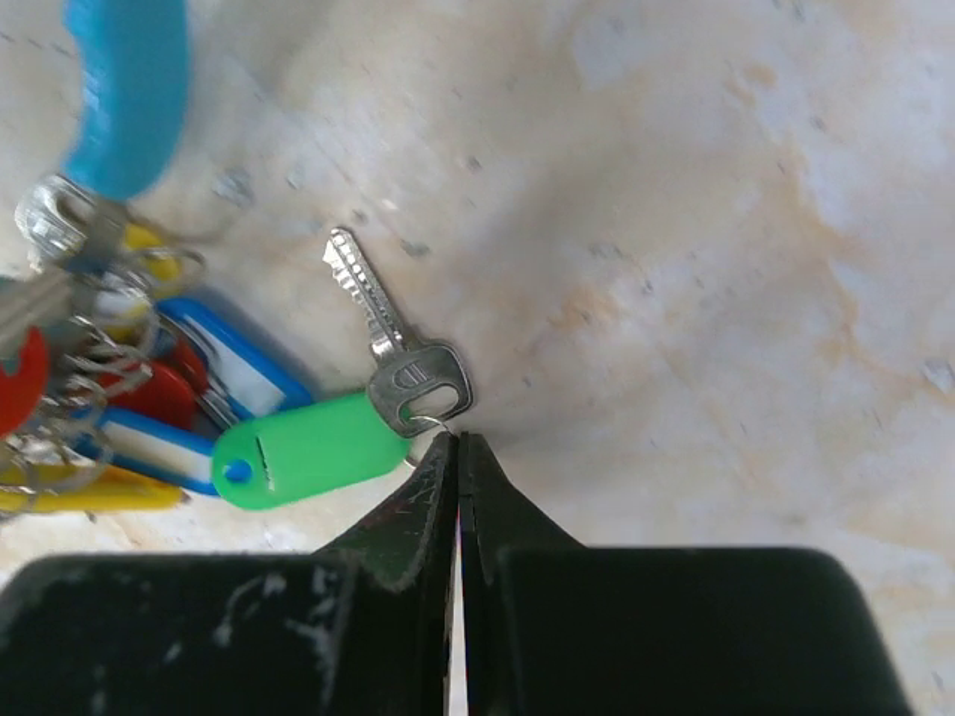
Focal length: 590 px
### A cursor meant for the green key @ column 284, row 458 was placed on the red key @ column 21, row 391 by mistake. Which direction, as seen in this photo, corrects it: right or left?
right

### If objects are stored in an array ordered by image column, with index 0 at the left, which gets index 0: the green key @ column 284, row 458 or the red key @ column 21, row 391?
the red key

